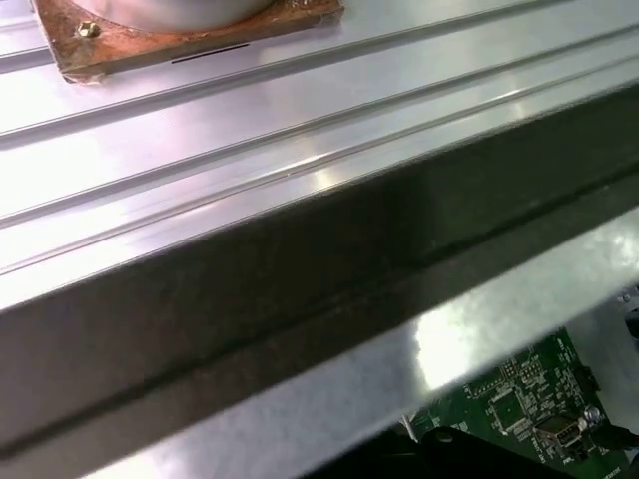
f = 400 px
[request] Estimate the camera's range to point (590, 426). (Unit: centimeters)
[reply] ~19.9 cm
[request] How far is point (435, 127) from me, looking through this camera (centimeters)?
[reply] ~23.8 cm
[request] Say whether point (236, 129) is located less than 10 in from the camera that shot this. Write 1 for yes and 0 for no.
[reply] 1
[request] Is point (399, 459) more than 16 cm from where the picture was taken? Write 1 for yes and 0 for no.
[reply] 0
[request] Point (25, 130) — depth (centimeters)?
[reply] ~18.8 cm
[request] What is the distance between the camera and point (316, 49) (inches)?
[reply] ~9.1 in
